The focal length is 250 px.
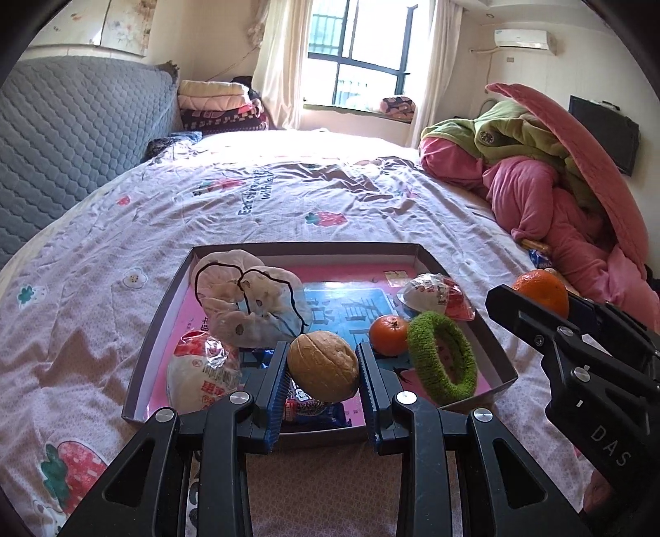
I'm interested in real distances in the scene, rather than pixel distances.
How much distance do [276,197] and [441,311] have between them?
38.5 centimetres

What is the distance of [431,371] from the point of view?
16.5 centimetres

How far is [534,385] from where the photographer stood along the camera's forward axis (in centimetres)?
19.1

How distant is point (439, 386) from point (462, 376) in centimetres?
3.6

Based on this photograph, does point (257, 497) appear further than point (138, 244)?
No

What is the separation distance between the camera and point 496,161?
654mm

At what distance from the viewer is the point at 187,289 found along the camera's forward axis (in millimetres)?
261

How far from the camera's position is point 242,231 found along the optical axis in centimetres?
37.6

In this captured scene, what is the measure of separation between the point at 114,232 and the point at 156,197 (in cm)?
14.6

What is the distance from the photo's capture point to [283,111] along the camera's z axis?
204.0cm

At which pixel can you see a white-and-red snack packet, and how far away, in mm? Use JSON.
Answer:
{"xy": [202, 371], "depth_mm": 135}

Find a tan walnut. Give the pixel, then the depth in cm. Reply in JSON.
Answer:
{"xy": [323, 374], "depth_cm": 9.2}

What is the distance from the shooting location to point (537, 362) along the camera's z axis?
215 mm

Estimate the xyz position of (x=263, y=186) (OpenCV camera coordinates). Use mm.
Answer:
(-135, -208, 512)

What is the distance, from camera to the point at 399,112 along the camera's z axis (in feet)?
7.73

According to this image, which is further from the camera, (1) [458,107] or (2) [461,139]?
(1) [458,107]

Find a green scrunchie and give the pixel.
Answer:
(444,364)

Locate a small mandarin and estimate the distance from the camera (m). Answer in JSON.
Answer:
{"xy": [387, 333], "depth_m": 0.203}

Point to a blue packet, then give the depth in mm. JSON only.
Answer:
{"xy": [313, 408], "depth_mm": 146}

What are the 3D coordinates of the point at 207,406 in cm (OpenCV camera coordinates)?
(-7.1, 7.4, 12.8)

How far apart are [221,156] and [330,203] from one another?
498 mm

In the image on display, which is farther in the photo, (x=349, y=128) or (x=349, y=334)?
(x=349, y=128)

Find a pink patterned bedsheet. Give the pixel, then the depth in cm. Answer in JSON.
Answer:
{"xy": [288, 206], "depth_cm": 45.2}
